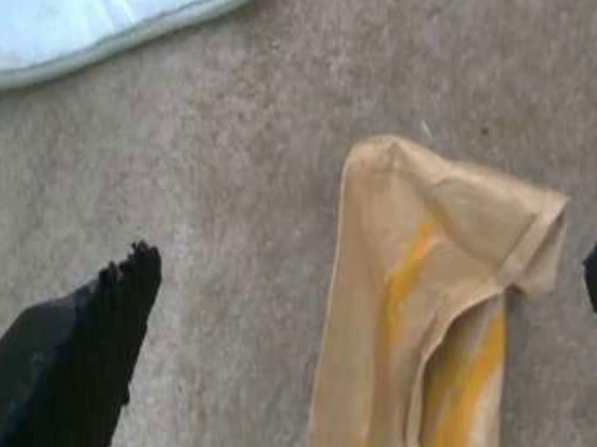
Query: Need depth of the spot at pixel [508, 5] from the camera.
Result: Close to 27.6 centimetres.
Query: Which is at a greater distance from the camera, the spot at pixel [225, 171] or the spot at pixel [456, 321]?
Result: The spot at pixel [225, 171], it's more distant.
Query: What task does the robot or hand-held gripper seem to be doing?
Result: It seems to be reaching down to pick something up off the surface.
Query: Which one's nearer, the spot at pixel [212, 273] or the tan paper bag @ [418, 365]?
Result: The tan paper bag @ [418, 365].
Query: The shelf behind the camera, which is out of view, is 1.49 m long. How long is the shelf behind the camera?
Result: 1.49 m
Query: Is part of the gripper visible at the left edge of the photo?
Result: Yes, a black piece of the gripper shows at the left edge.
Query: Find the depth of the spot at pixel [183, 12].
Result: Maybe 31.7 centimetres.
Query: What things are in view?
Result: A crumpled tan wrapper with yellow streaks, a pale blue-white item with a rounded edge, black gripper fingers and a grey-brown surface.
